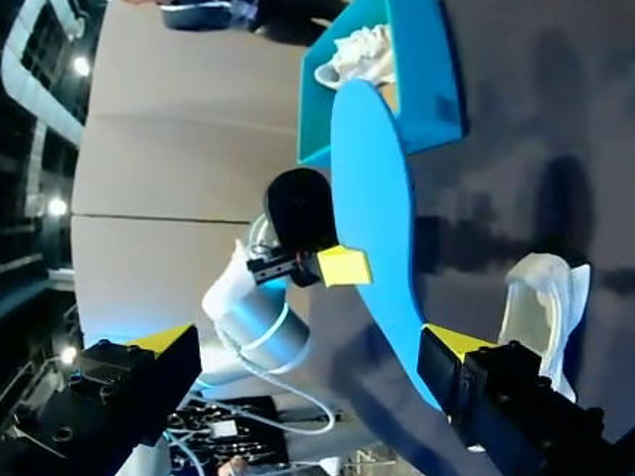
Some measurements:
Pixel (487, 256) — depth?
I'd estimate 0.41 metres.

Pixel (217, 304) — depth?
I'd estimate 0.42 metres.

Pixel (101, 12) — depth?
I'd estimate 3.23 metres.

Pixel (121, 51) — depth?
I'd estimate 1.34 metres.

